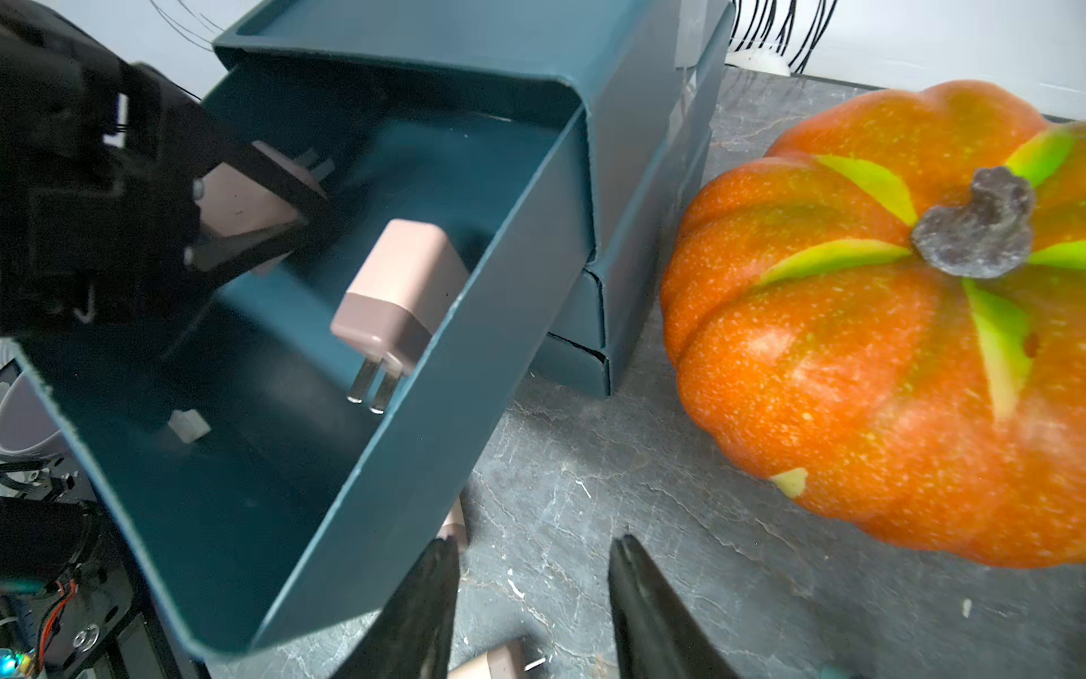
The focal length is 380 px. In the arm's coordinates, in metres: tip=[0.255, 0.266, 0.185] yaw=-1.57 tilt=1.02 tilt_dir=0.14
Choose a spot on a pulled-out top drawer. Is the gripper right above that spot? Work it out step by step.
Pulled-out top drawer: pixel (470, 363)
Where the gripper would land: (597, 572)
Gap right in the picture ≈ -0.015 m
Gap up in the picture ≈ 0.044 m
Picture right, in the arm's axes = (cos(yaw), sin(yaw)) = (cos(-1.57), sin(-1.57)) = (0.001, -1.000)
Picture up, in the arm's axes = (-sin(yaw), cos(yaw)) = (1.000, 0.001)
Move = gap right × picture right + gap up × picture up = -0.015 × (0.001, -1.000) + 0.044 × (1.000, 0.001) = (0.044, 0.015) m
New position = tip + move = (0.255, 0.266) + (0.044, 0.015) = (0.299, 0.281) m
Distance to move = √(0.044² + 0.015²) = 0.046 m
Lined up (within 0.02 m)? 0.046 ≥ 0.02, so no
